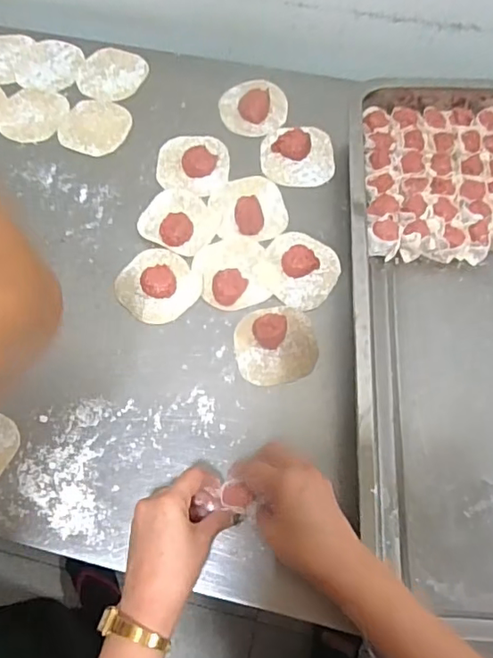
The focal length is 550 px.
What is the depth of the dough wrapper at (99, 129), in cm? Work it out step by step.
Edges: (57, 129), (131, 129)
Real size ≈ 8.8 cm
Size in the image = 131 - 57 = 74 px
Depth = focal length · real size / size in the image = 550 · 8.8 / 74 = 65.4 cm
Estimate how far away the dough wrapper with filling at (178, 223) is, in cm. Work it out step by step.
Edges: (149, 203), (210, 243)
Real size ≈ 7.9 cm
Size in the image = √((210 - 149)² + (243 - 203)²) = 73 px
Depth = focal length · real size / size in the image = 550 · 7.9 / 73 = 59.5 cm
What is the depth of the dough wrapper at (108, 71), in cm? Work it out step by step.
Edges: (77, 73), (149, 73)
Real size ≈ 8.9 cm
Size in the image = 149 - 77 = 72 px
Depth = focal length · real size / size in the image = 550 · 8.9 / 72 = 68.0 cm
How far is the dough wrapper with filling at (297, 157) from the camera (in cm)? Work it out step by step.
Edges: (260, 157), (334, 157)
Real size ≈ 8.4 cm
Size in the image = 334 - 260 = 74 px
Depth = focal length · real size / size in the image = 550 · 8.4 / 74 = 62.4 cm
